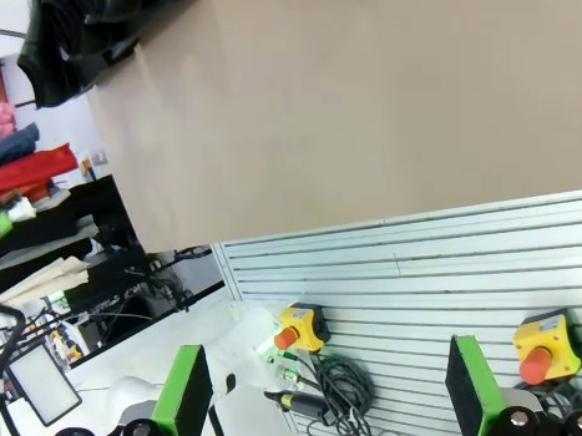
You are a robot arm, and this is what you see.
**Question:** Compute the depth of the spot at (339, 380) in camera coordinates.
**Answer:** Approx. 35.3 inches.

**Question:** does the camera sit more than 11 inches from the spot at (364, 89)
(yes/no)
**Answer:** Yes.

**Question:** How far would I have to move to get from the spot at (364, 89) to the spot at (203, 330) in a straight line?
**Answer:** Approx. 34.9 inches.

